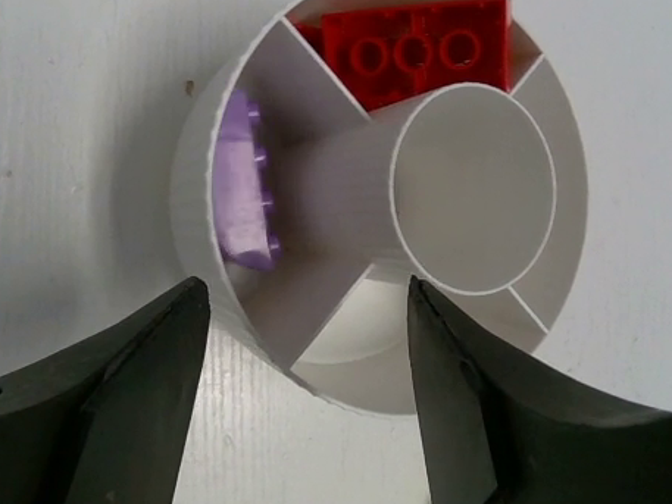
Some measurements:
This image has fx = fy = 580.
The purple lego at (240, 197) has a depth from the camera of 190mm.
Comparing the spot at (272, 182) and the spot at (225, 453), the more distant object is the spot at (225, 453).
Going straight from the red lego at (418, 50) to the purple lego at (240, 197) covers 79mm.
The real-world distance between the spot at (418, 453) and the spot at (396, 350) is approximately 82mm.
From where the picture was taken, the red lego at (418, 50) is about 196mm away.
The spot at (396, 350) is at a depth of 259mm.
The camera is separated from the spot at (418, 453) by 309mm.
